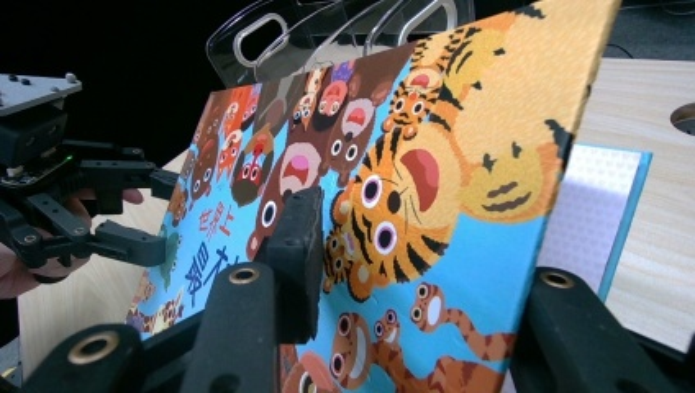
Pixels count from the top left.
[request] Please tell me whether the point at (159, 248) or the point at (494, 236) is farther from the camera.
A) the point at (494, 236)
B) the point at (159, 248)
[reply] B
[request] Please tell me whether the point at (649, 43) or the point at (658, 329) is farther from the camera.
A) the point at (649, 43)
B) the point at (658, 329)
[reply] A
[request] Please tell me whether the point at (535, 244) or the point at (35, 171) is farther from the camera.
A) the point at (535, 244)
B) the point at (35, 171)
[reply] B
[request] What's the distance from my viewpoint to the point at (587, 305)?
A) 11.3 centimeters
B) 6.2 centimeters
[reply] B
